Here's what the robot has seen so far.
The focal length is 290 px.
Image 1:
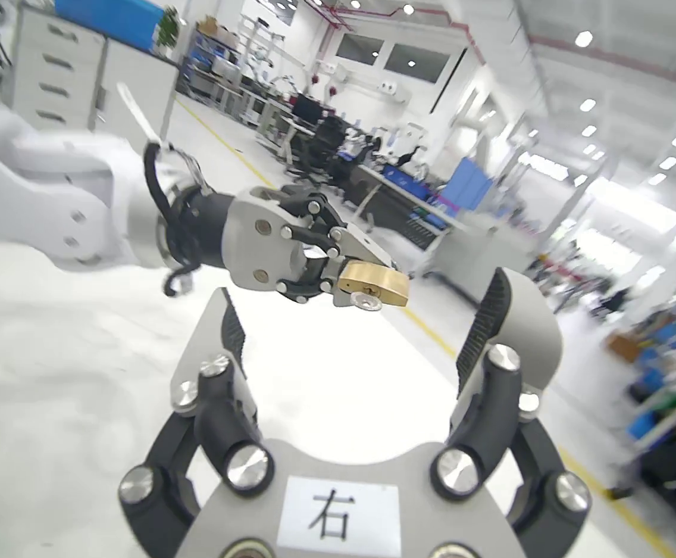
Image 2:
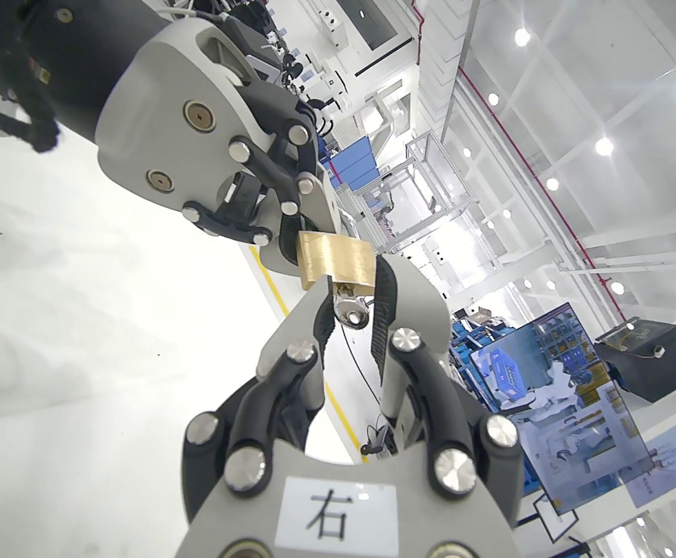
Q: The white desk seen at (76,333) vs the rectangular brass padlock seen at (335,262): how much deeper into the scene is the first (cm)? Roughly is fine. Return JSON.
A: {"answer_cm": 8}
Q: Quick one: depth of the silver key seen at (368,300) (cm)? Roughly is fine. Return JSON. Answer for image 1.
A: {"answer_cm": 21}
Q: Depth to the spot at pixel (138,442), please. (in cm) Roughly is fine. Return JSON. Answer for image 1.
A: {"answer_cm": 24}
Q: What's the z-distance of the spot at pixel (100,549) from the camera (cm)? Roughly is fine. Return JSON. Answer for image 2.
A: {"answer_cm": 17}
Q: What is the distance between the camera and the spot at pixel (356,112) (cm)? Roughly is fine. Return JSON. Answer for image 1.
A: {"answer_cm": 674}
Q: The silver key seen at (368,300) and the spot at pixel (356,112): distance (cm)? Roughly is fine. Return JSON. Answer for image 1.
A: {"answer_cm": 773}
